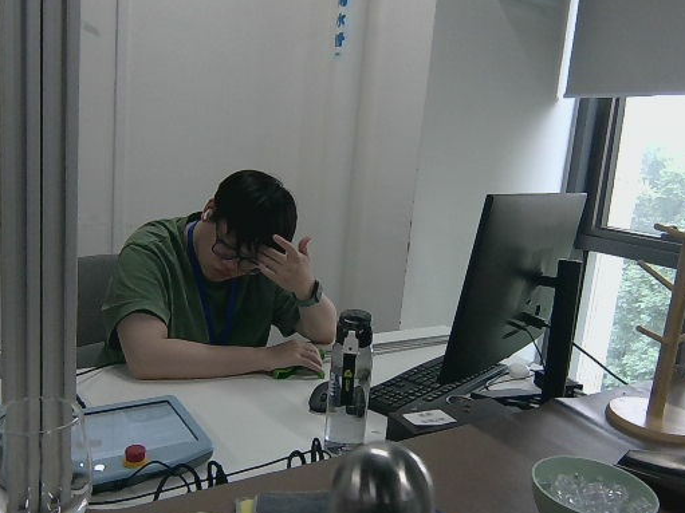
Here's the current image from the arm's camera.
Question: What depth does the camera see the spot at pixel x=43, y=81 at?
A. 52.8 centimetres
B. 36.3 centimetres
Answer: A. 52.8 centimetres

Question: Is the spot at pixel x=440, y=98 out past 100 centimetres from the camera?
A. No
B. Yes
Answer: B. Yes

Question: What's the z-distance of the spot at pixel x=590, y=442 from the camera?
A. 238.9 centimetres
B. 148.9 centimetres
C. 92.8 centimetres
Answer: C. 92.8 centimetres

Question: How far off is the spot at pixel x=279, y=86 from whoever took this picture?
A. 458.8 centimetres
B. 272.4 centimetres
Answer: B. 272.4 centimetres

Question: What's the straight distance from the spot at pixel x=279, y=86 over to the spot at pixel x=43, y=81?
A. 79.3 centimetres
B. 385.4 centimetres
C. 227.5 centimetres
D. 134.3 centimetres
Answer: C. 227.5 centimetres

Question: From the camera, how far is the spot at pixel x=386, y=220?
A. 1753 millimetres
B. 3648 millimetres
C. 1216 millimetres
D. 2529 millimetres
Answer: D. 2529 millimetres

